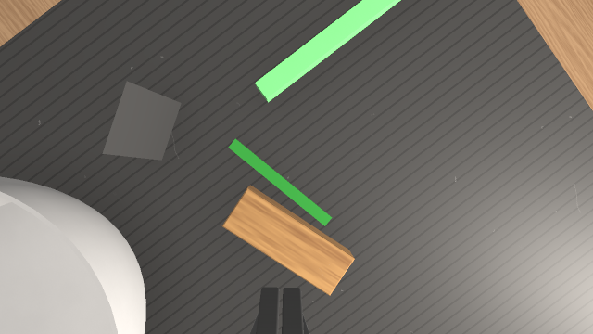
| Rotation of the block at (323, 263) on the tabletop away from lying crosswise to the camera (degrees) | 34 |
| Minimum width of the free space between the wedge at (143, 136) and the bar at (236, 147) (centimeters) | 4.4 |
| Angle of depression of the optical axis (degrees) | 86 |
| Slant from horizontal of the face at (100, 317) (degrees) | 0 |
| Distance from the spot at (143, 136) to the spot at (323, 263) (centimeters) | 15.2 |
